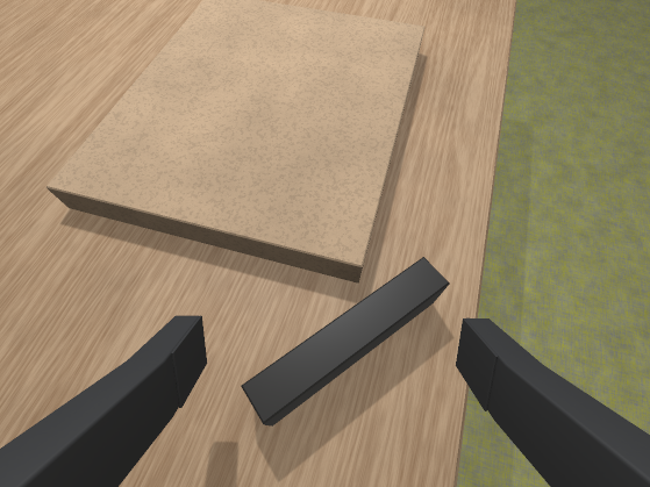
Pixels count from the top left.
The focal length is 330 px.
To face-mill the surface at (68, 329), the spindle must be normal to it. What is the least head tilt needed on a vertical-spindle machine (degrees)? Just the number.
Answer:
0
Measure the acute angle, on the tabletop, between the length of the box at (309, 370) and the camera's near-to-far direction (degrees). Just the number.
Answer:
53
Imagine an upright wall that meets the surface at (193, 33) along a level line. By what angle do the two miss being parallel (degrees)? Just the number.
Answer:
90
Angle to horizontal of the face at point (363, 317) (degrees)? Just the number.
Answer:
0
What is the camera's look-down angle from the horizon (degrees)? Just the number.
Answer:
59
